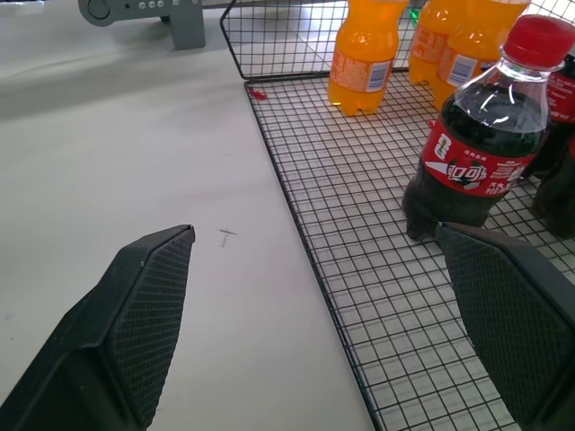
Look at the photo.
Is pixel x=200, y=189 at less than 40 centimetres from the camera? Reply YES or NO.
YES
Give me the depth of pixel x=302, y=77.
44.1 centimetres
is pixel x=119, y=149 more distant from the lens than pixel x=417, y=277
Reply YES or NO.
YES
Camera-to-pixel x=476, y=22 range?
34.4 centimetres
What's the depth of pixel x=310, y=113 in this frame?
39.2 centimetres
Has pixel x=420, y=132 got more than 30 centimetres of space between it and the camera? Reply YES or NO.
YES
